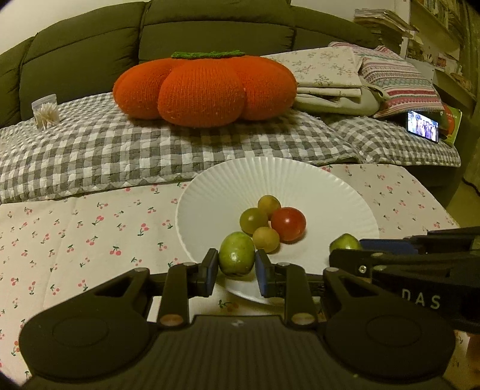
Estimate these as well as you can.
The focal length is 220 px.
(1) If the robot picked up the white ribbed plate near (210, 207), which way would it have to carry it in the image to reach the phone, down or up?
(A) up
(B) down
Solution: A
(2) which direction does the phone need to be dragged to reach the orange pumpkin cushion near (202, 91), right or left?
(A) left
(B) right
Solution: A
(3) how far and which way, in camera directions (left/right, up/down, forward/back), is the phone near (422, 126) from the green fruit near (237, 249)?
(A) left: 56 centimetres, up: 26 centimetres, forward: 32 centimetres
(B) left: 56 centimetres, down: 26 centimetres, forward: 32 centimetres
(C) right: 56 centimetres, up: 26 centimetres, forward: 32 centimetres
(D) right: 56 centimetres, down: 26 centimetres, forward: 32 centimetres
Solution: C
